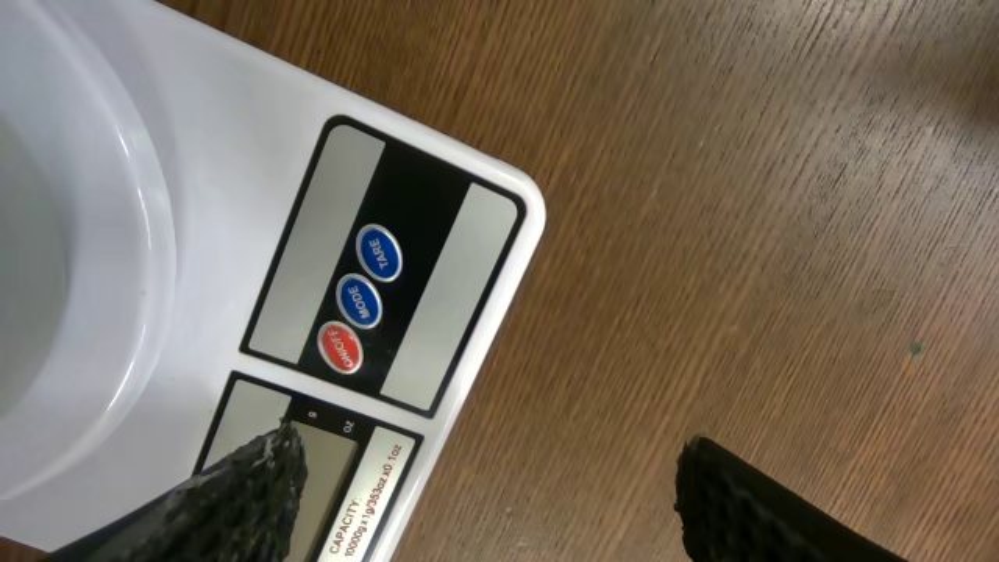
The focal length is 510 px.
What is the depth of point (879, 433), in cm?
16.6
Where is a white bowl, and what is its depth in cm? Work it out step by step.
Location: (88, 259)
Endpoints: (87, 39), (87, 453)
Size in pixels = 453 - 39 = 414 px
Actual size ≈ 9.9 cm
Depth = focal length * actual size / size in pixels = 510 * 9.9 / 414 = 12.2 cm
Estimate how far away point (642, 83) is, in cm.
14.6
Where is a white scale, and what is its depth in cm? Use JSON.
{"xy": [269, 247], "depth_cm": 13.0}
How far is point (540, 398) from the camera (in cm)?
16.2
